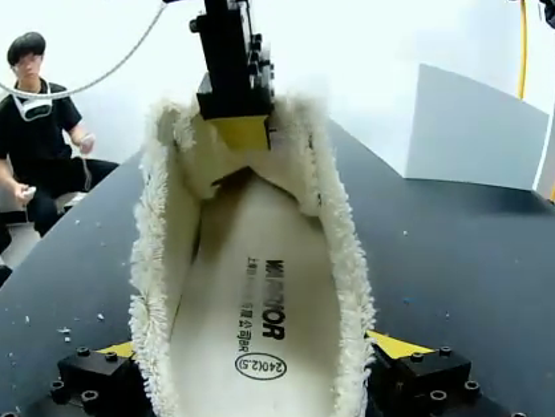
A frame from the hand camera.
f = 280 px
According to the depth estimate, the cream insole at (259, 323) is 10 cm from the camera.
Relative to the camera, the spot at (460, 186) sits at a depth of 31 cm.
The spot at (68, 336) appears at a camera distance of 11 cm.
